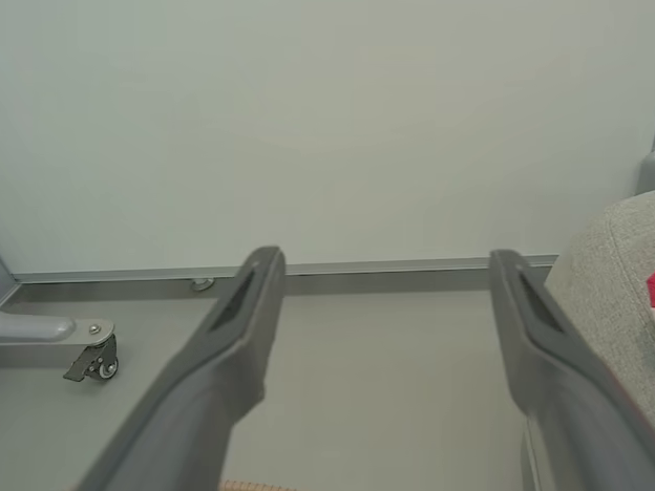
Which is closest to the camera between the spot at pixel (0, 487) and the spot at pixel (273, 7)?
The spot at pixel (273, 7)

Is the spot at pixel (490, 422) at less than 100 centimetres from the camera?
Yes

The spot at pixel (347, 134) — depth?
64.0 centimetres

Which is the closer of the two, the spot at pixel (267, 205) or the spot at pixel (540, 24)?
The spot at pixel (540, 24)

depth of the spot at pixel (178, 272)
81.7 centimetres

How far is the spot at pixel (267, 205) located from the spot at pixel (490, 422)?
40.0 centimetres

